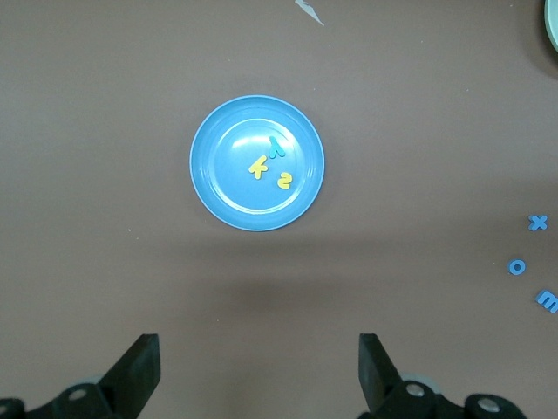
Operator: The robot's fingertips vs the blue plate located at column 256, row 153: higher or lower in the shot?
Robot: lower
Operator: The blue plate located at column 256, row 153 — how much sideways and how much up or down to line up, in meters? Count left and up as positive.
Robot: (+0.028, +0.122)
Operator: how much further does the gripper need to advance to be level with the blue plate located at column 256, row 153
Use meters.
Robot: 0.360
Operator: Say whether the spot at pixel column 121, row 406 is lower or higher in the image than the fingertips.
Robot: lower
